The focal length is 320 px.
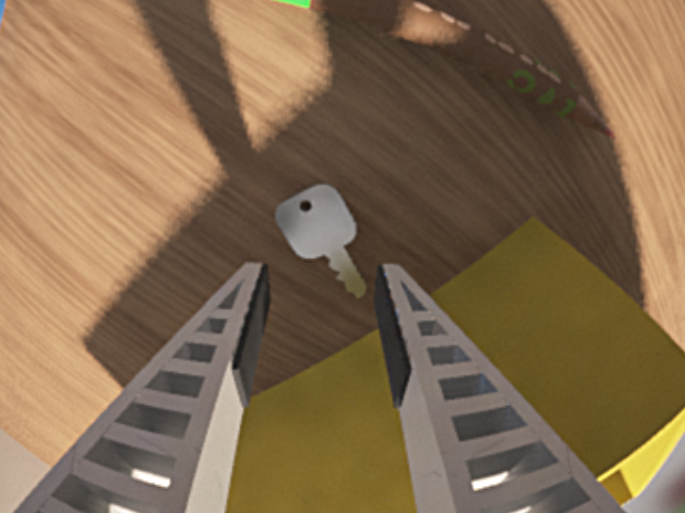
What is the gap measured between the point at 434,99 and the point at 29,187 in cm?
17.7

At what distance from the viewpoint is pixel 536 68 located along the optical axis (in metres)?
0.073

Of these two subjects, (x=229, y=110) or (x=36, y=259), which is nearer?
(x=229, y=110)

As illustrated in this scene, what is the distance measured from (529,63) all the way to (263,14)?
0.082 meters

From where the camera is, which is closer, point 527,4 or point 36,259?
point 527,4

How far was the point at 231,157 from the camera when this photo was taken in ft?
0.318

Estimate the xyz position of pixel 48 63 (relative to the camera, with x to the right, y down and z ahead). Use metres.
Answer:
(-0.118, -0.072, 0.072)

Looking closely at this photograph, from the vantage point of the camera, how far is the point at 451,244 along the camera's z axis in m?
0.114

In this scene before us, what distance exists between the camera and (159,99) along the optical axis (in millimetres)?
86

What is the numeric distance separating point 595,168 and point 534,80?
0.056 meters

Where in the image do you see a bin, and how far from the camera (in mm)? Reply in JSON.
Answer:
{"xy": [348, 432], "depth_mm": 100}

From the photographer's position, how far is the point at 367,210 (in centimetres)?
10.7

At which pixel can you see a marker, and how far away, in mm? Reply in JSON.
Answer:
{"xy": [431, 33], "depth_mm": 70}

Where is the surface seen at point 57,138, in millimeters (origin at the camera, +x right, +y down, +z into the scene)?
(-116, -43, 88)

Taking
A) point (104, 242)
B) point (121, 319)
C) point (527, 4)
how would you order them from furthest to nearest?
point (121, 319), point (104, 242), point (527, 4)

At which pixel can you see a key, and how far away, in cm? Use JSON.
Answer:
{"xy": [321, 231], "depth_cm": 10.6}

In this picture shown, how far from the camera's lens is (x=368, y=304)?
12.6cm

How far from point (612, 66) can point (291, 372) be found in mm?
193

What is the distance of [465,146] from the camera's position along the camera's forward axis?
0.097m

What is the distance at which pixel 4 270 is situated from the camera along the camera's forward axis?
0.395 feet
